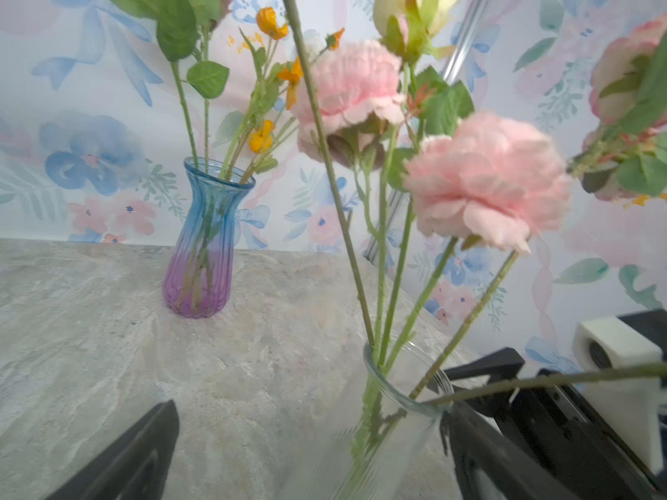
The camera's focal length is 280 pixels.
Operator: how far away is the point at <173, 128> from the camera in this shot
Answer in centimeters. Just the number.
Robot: 52.4
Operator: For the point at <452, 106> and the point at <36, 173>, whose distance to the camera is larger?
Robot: point at <36, 173>
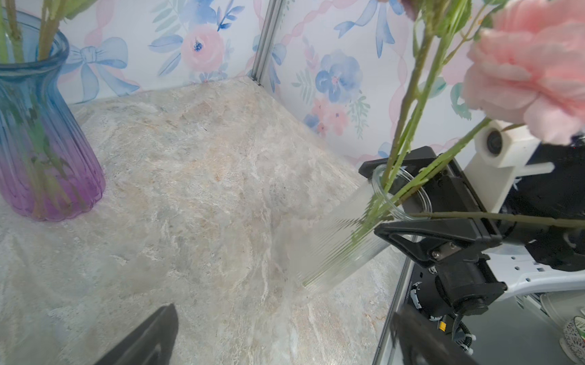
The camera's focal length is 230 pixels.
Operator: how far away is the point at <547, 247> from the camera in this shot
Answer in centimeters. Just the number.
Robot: 26.0
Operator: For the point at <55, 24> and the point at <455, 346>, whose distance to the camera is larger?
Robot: point at <55, 24>
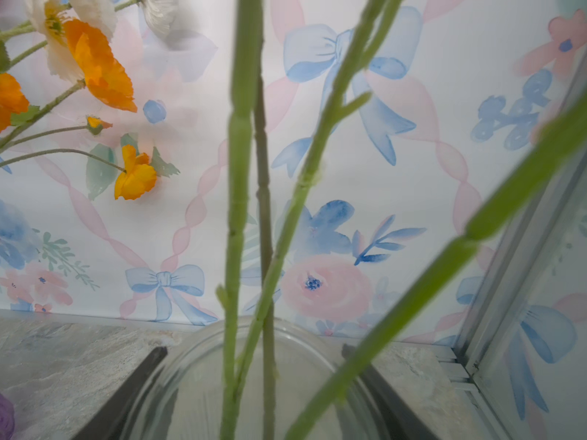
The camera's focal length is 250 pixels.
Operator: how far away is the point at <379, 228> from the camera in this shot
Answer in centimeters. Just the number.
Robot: 37.6
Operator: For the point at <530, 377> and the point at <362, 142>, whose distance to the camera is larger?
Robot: point at <530, 377>
